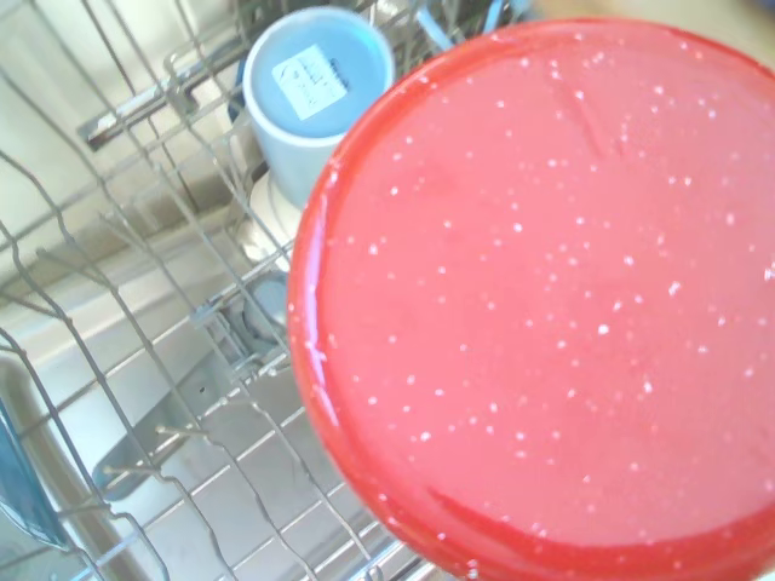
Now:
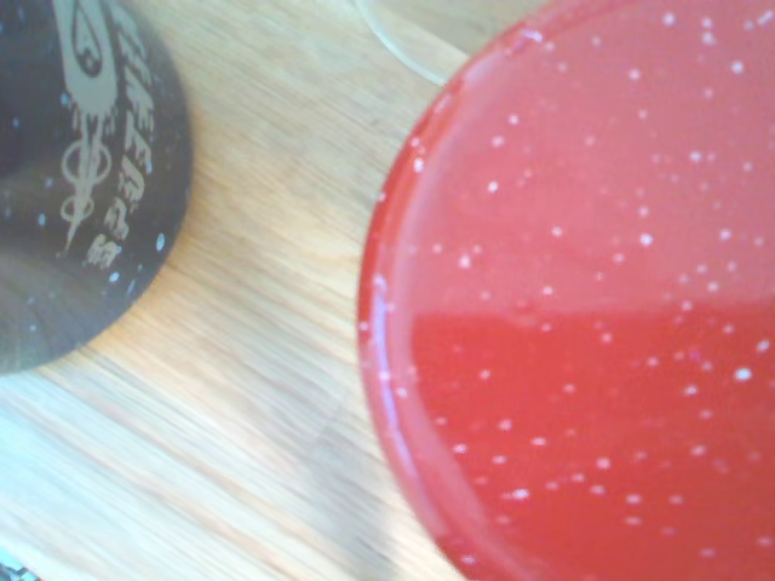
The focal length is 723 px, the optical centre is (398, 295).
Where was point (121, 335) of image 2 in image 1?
out of view
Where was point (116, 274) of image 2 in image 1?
out of view
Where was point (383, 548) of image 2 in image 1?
out of view
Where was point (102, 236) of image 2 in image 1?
out of view
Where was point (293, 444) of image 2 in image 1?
out of view
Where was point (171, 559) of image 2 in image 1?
out of view
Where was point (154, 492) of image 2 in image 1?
out of view
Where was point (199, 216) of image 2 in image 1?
out of view
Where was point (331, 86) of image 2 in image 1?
out of view
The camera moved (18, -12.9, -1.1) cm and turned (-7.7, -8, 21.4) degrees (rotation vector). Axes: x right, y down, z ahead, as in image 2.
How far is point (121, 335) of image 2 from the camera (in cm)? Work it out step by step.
In image 1: out of view, so can't triangulate
Depth by eye ≈ 16.5 cm
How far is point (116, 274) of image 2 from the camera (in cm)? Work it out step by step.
In image 1: out of view, so can't triangulate
Depth by eye ≈ 14.4 cm
